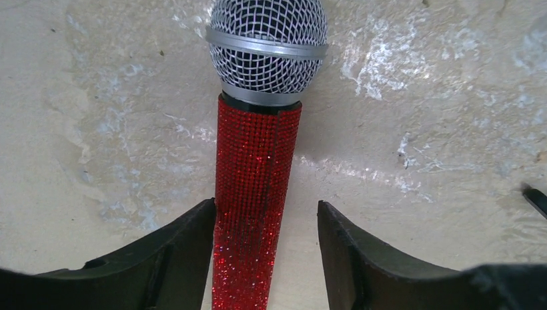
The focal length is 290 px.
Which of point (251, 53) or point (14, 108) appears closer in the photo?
point (251, 53)

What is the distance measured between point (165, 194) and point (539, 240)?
0.255 meters

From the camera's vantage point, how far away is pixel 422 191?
0.177 m

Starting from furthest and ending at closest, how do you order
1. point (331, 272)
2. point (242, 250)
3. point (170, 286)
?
1. point (242, 250)
2. point (331, 272)
3. point (170, 286)

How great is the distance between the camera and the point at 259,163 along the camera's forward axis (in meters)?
0.126

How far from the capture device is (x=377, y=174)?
174mm

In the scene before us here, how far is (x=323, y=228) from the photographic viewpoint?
0.400 feet

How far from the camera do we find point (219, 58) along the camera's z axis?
11.0 centimetres

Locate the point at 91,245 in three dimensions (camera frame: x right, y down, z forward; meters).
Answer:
(-0.136, 0.068, 0.217)

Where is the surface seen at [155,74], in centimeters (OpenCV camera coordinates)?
(-6.4, -4.4, 15.8)

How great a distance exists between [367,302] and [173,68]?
0.143 meters

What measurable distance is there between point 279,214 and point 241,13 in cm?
9.3

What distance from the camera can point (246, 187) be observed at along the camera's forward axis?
13.0 centimetres

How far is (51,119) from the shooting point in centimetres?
17.5

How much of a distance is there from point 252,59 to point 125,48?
0.089 meters

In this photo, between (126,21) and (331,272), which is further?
(126,21)

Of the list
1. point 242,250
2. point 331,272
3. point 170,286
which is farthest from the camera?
point 242,250

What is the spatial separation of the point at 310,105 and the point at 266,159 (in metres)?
0.050

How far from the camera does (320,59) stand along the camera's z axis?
0.373 feet

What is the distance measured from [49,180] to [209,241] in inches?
5.45

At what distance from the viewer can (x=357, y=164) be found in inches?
6.78

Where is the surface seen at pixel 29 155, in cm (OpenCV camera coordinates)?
(-15.6, 0.0, 18.7)

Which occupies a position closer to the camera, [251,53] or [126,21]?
[251,53]
